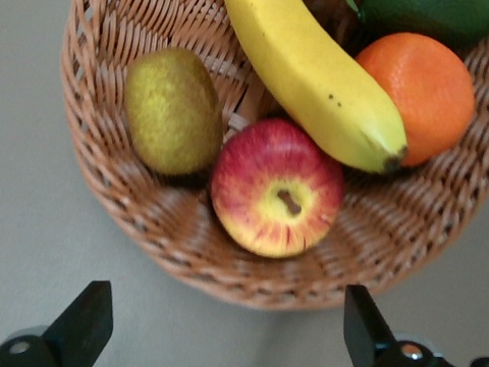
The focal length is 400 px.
To line up with the apple at x=276, y=187, the gripper should sidestep right.
The apple at x=276, y=187 is the target; the vertical direction the banana at x=324, y=90 needs to travel in the image is down.
The sideways direction that takes the gripper toward the banana at x=324, y=90 is right.
